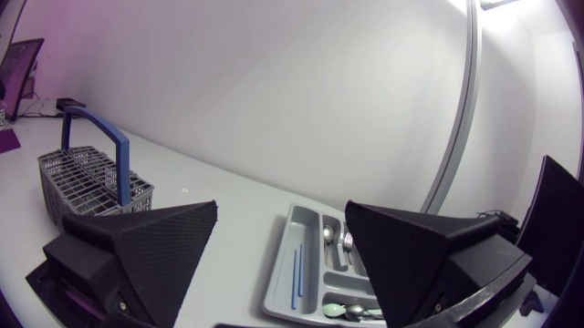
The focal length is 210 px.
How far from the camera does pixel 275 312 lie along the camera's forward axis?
0.234 metres

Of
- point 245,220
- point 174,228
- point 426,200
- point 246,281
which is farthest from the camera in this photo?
point 426,200

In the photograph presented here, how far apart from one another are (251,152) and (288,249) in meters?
0.441

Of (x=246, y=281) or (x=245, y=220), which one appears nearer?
(x=246, y=281)

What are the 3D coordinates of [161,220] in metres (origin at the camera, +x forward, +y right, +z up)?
(0.060, -0.042, -0.023)

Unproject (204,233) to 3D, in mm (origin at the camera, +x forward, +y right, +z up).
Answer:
(95, -40, -41)

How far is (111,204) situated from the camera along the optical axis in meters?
0.200

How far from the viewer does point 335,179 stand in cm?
81.4

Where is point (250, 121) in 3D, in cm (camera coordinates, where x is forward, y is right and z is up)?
(77.4, -12.5, 12.1)

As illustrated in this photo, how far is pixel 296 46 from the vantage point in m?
0.707

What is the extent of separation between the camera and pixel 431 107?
73.3 centimetres

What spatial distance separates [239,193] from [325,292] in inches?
17.00

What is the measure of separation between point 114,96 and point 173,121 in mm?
421

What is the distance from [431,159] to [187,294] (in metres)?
1.004

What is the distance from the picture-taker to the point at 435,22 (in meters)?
0.637

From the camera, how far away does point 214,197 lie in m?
0.570

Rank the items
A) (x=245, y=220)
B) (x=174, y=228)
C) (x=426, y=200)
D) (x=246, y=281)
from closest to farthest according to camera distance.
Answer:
(x=174, y=228), (x=246, y=281), (x=245, y=220), (x=426, y=200)

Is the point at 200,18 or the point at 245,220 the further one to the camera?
the point at 200,18

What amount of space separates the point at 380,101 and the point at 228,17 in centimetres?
69.3

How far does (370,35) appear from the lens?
684 millimetres

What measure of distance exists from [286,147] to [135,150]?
590 mm

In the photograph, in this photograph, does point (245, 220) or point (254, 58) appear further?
point (254, 58)

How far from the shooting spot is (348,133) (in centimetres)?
77.3
